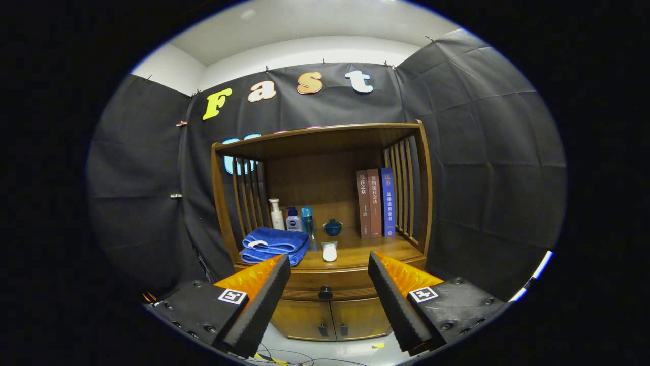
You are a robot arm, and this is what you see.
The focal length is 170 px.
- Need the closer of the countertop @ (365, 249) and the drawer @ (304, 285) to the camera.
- The drawer.
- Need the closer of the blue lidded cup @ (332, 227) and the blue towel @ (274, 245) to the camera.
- The blue towel.
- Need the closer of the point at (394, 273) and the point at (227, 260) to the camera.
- The point at (394, 273).
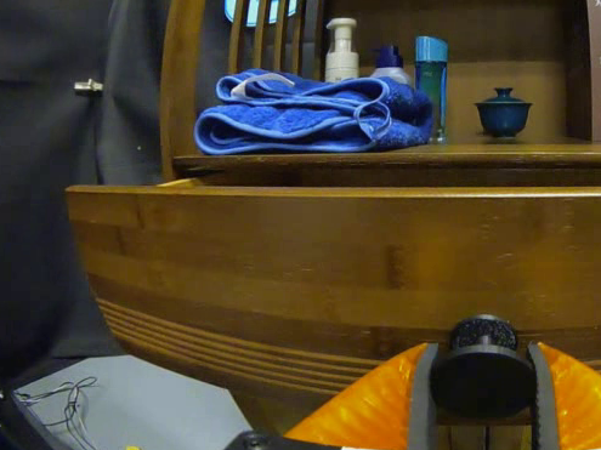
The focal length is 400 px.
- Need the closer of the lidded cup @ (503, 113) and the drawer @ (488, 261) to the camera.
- The drawer.
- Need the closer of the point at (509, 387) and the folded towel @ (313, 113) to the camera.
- The point at (509, 387).
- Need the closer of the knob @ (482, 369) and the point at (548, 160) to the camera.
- The knob @ (482, 369).
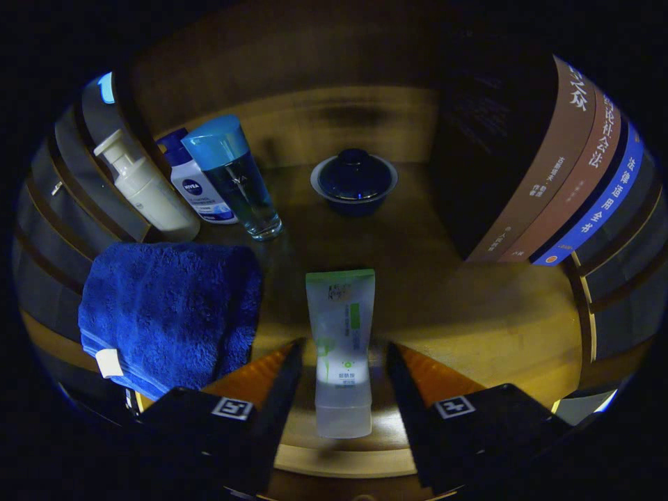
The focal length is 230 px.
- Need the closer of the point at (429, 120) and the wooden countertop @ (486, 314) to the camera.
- The wooden countertop @ (486, 314).
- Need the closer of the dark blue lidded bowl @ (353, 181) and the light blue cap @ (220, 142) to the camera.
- The light blue cap.
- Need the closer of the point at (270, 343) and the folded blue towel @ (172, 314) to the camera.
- The folded blue towel @ (172, 314).
